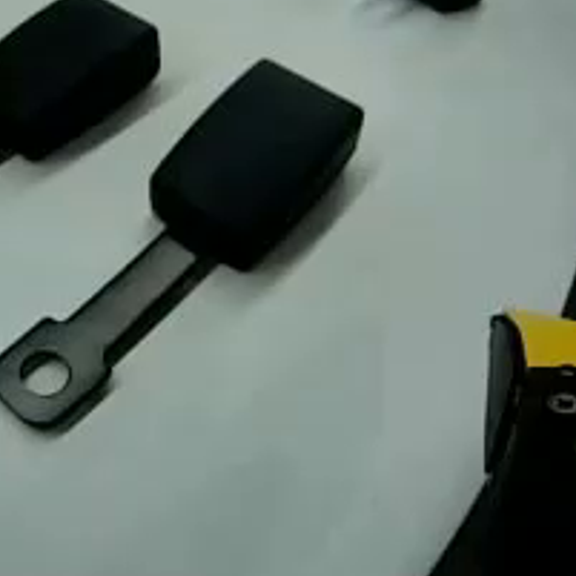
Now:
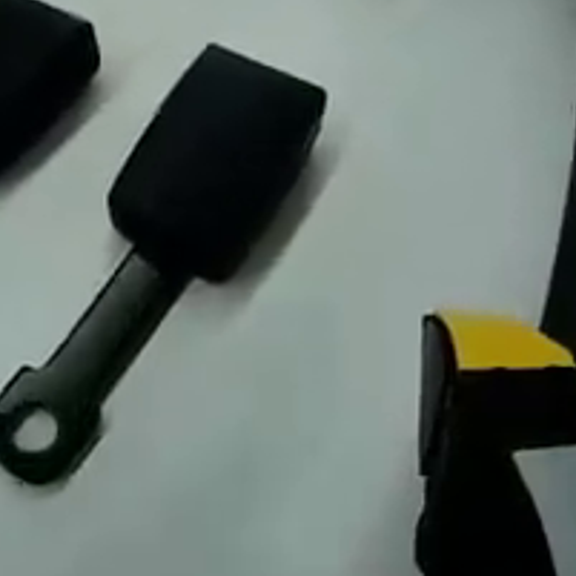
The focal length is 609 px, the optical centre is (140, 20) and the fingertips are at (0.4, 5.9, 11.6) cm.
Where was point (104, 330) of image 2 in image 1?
[127, 299]
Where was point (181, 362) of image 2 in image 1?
[199, 336]
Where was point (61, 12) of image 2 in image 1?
[130, 16]
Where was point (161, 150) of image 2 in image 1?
[205, 144]
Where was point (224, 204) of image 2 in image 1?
[257, 201]
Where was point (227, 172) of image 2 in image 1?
[264, 166]
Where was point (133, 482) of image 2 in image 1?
[137, 439]
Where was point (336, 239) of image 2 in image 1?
[363, 246]
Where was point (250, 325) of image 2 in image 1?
[271, 311]
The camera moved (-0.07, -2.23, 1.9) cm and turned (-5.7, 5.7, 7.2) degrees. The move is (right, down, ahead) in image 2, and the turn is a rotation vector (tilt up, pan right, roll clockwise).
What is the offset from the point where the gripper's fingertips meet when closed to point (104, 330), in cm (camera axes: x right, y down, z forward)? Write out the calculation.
Same point in image 1: (127, 299)
Lens distortion: too large to triangulate
Estimated depth: about 16.1 cm
Right of the camera: about -1.1 cm
Down from the camera: about 9.1 cm
From the fingertips = (right, down, depth) - fingertips = (-1.1, 9.1, 16.1) - (0.4, 5.9, 11.6) = (-1.5, 3.2, 4.5) cm
Between the fingers? no
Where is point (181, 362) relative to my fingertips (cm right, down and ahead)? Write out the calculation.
Same point in image 1: (199, 336)
Lens distortion: too large to triangulate
Estimated depth: about 16.0 cm
Right of the camera: about 1.2 cm
Down from the camera: about 10.1 cm
From the fingertips = (right, down, depth) - fingertips = (1.2, 10.1, 16.0) - (0.4, 5.9, 11.6) = (0.8, 4.2, 4.4) cm
Between the fingers? no
